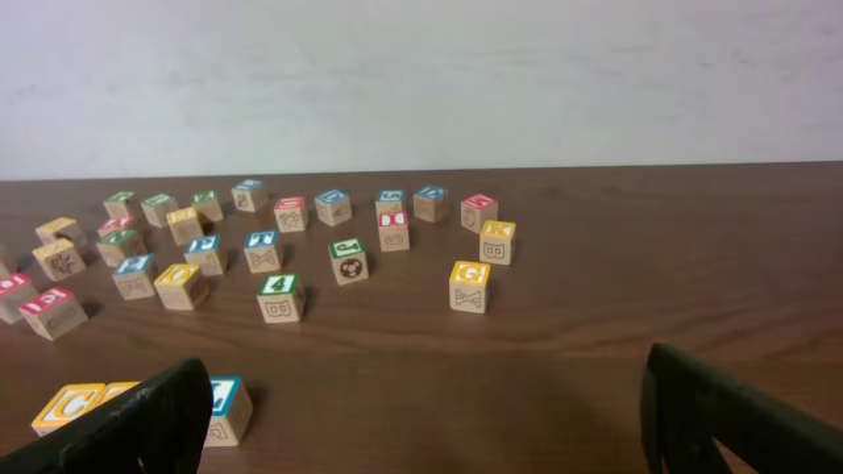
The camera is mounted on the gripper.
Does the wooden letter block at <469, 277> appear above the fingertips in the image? yes
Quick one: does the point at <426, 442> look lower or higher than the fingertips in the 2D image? lower
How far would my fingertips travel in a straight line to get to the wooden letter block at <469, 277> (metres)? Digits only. 0.255
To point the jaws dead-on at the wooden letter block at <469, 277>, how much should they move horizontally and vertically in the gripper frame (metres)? right by 0.041, then down by 0.103
